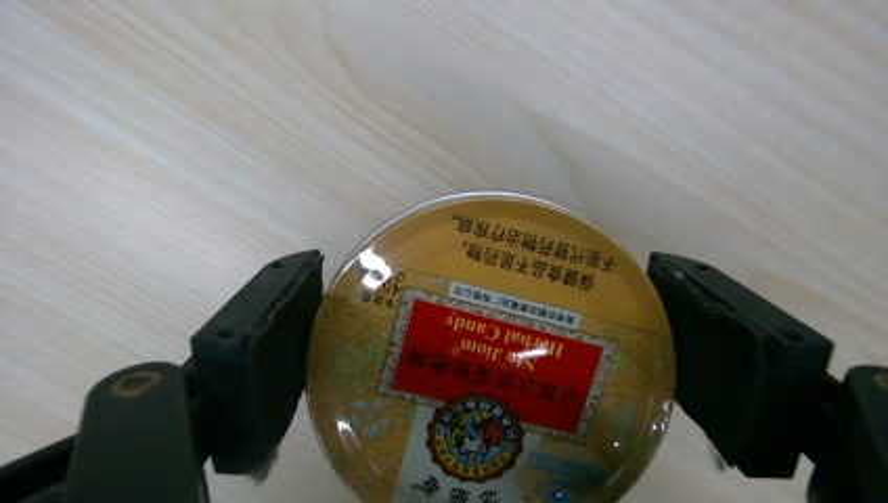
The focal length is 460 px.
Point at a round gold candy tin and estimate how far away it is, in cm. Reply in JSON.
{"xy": [491, 363], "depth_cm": 7.3}
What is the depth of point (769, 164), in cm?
14.1
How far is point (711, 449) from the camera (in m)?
0.147
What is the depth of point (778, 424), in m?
0.065
